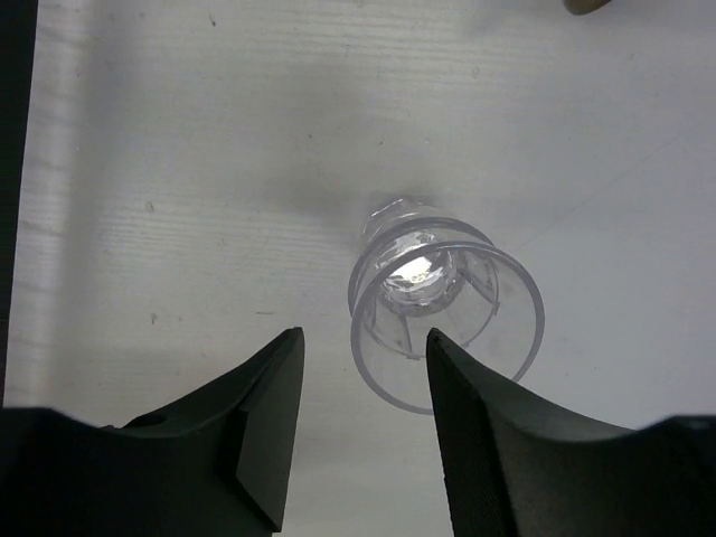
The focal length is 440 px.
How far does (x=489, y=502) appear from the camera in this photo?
0.071 m

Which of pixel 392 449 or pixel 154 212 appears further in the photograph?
pixel 392 449

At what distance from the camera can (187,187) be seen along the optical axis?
0.223 m

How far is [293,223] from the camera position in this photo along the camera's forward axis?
234 mm

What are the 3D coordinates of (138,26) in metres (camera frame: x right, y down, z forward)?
(-0.102, -0.111, 0.193)

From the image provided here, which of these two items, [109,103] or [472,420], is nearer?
[472,420]

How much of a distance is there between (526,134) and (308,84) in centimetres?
11.2

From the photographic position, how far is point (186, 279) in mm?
242

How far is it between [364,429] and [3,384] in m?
0.212

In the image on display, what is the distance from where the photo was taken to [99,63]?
19.8cm

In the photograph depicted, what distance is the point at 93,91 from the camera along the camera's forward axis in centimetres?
20.2

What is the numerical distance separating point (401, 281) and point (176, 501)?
193 mm

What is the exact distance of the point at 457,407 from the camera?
0.095 m

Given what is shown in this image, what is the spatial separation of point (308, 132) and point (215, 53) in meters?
0.054

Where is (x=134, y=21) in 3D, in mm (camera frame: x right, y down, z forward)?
(-103, -112, 193)

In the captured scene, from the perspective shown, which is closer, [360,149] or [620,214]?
[360,149]

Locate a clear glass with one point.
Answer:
(444, 310)

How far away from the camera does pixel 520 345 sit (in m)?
0.274
